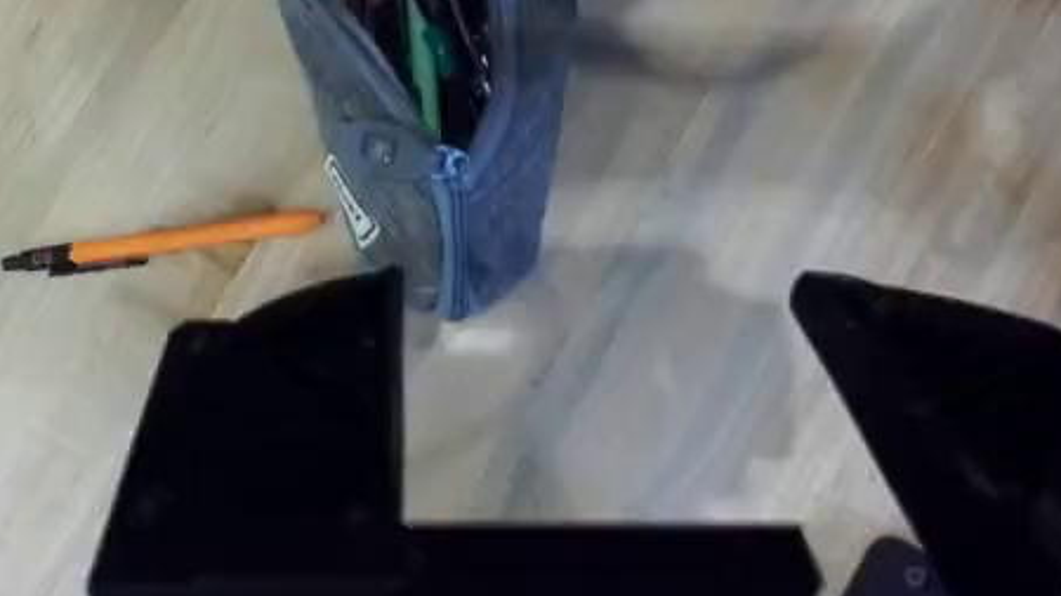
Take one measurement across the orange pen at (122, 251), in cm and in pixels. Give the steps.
Actual size ≈ 14.6 cm
Endpoints: (6, 269), (323, 221)
Size in the image = sqrt((323 - 6)^2 + (269 - 221)^2) = 321 px
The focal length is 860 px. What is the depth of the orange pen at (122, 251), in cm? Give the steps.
Depth = focal length * actual size / size in the image = 860 * 14.6 / 321 = 39.1 cm
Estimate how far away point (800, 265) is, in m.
0.370
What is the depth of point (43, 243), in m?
0.395
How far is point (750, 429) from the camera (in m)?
0.363
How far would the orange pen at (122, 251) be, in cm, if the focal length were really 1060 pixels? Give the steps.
Depth = focal length * actual size / size in the image = 1060 * 14.6 / 321 = 48.2 cm
